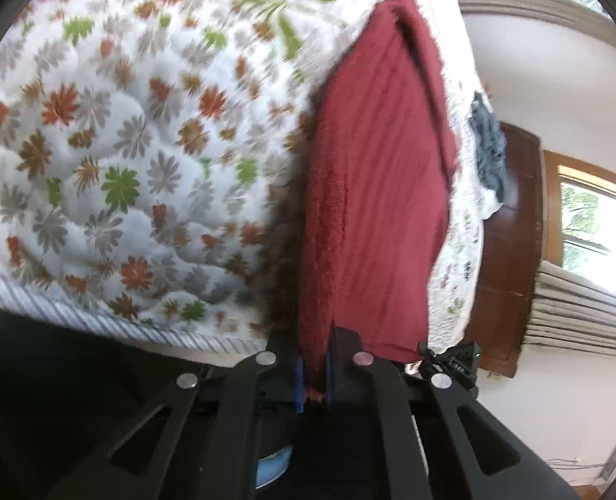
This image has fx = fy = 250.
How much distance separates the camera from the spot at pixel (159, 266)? 8.0 cm
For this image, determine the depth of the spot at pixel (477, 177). 98.7 cm
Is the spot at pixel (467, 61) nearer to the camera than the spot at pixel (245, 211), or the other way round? the spot at pixel (245, 211)
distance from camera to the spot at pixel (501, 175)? 107.3 cm
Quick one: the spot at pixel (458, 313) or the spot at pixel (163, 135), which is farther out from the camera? the spot at pixel (458, 313)
